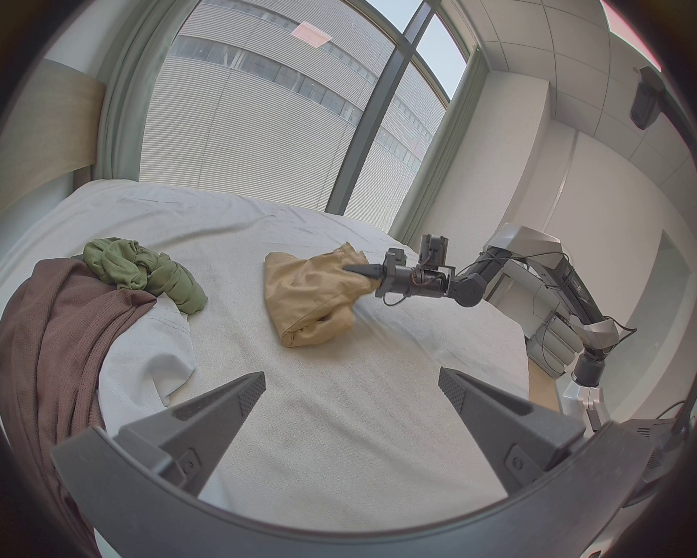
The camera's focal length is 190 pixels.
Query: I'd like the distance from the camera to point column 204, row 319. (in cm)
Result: 23
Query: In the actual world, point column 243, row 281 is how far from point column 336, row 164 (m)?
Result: 1.35
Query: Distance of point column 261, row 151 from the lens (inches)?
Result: 38
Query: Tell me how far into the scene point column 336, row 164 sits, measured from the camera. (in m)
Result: 1.33
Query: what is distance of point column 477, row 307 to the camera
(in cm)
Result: 78
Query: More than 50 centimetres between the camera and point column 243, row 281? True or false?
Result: False.
